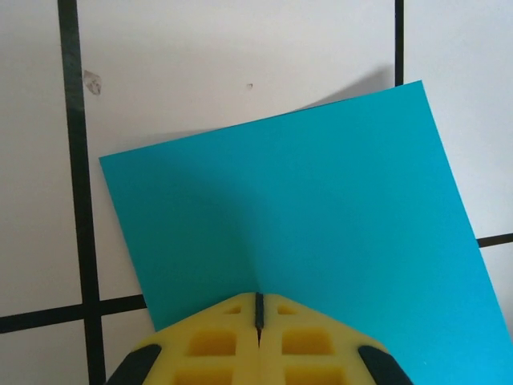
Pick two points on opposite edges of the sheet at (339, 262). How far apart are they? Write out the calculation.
Real size ≈ 10.3 cm
Edges: (148, 309), (472, 231)
Size in the image = √((472 − 148)² + (309 − 231)²) = 333 px
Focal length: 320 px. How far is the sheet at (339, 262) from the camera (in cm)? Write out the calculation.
Distance from the camera = focal length × real size / size in the image = 320 × 10.3 / 333 = 9.9 cm
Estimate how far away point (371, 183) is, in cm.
10.1
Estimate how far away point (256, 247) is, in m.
0.09
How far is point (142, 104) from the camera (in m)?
0.08
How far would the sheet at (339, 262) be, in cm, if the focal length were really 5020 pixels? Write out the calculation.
Distance from the camera = focal length × real size / size in the image = 5020 × 10.3 / 333 = 155.3 cm
